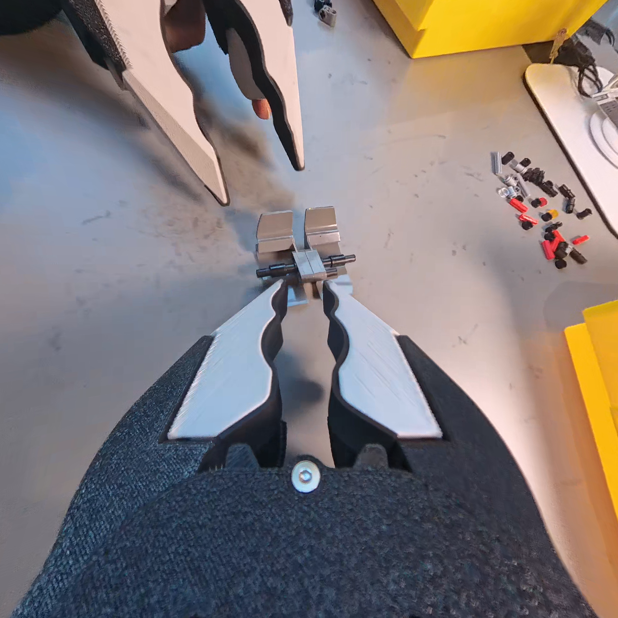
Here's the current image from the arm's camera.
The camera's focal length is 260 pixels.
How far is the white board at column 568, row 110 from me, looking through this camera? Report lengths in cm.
I'd say 27.8 cm.
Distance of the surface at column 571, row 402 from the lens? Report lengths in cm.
It's 18.6 cm away.
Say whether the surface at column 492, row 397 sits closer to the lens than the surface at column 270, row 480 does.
No.
